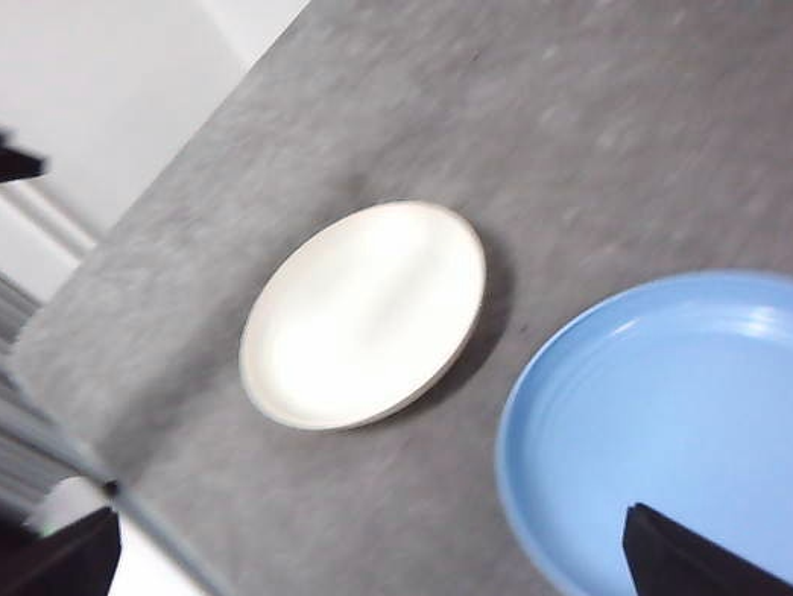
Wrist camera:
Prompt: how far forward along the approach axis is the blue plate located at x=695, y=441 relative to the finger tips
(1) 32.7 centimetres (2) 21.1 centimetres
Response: 2

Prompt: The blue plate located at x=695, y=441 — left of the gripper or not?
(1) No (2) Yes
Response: 1

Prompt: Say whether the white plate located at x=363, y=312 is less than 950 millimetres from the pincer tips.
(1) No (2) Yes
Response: 2

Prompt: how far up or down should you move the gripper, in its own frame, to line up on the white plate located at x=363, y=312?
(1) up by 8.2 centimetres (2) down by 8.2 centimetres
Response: 2

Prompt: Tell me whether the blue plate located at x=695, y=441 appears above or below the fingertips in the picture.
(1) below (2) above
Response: 2

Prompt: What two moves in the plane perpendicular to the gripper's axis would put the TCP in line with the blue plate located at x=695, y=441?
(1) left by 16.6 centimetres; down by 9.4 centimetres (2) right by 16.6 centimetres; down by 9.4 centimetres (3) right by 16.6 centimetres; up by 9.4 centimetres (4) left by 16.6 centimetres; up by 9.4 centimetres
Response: 2

